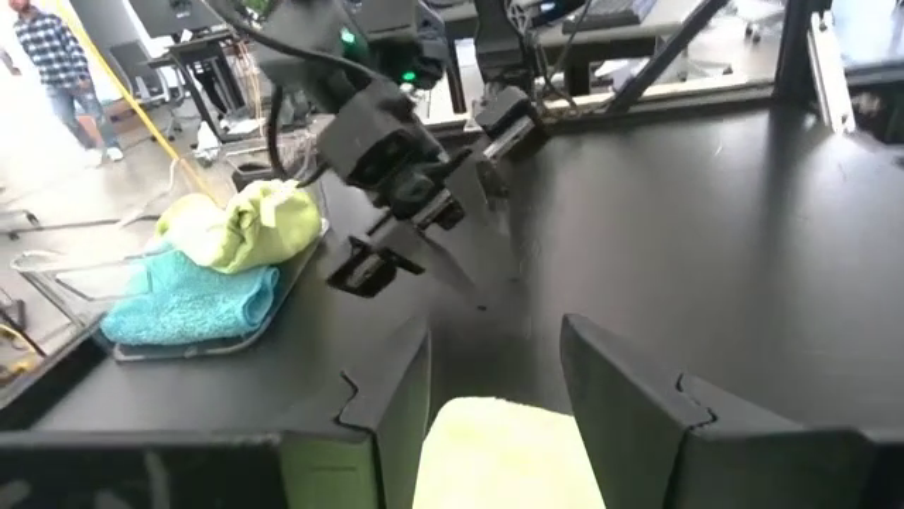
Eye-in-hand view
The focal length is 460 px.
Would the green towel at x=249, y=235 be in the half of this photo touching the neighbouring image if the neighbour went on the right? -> no
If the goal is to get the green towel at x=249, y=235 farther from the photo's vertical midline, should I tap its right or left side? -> right
